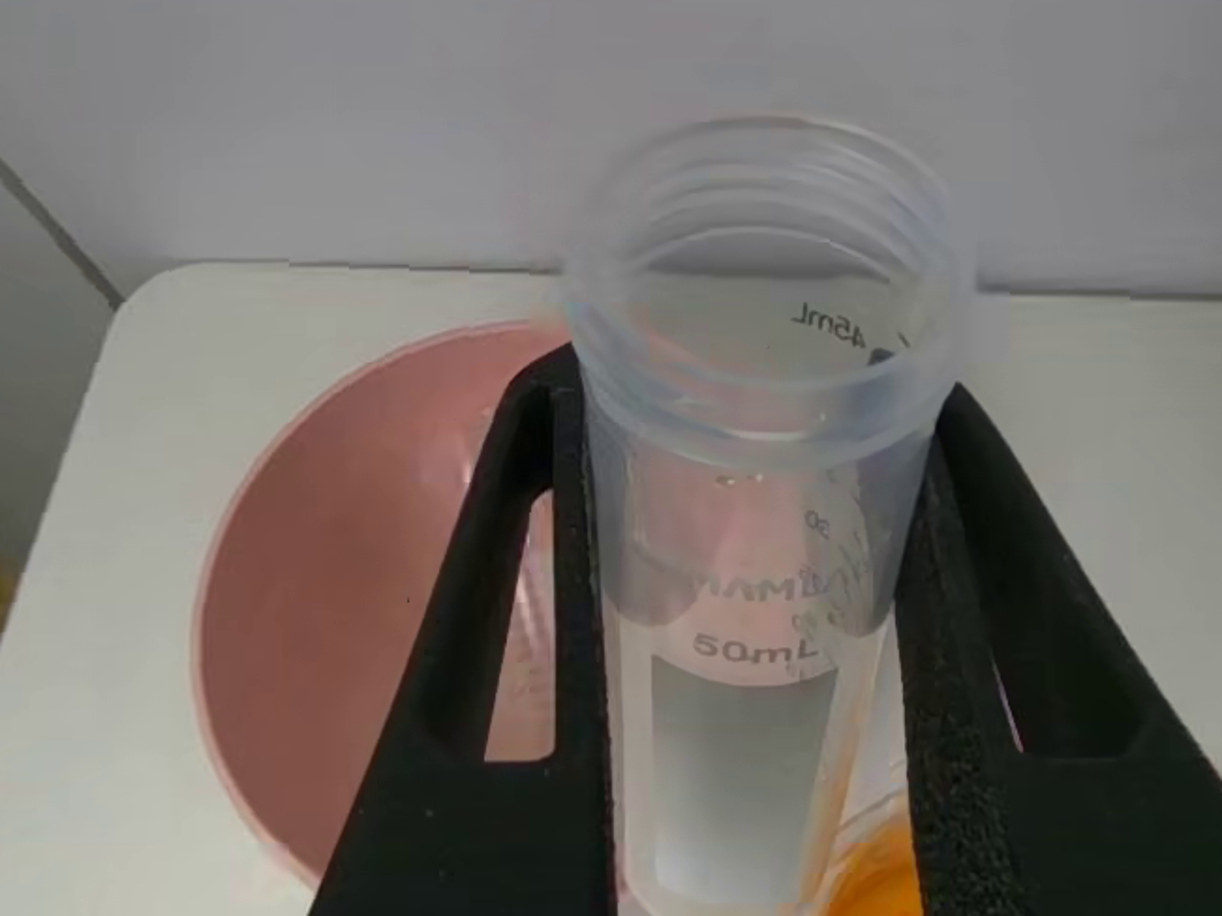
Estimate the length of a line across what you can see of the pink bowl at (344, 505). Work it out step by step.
Actual size ≈ 12.2 cm
Edges: (231, 790), (435, 336)
Size in pixels = √((435 − 231)² + (790 − 336)²) = 498 px
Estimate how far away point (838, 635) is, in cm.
11.6
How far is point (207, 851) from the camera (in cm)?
34.5
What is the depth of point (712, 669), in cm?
11.8
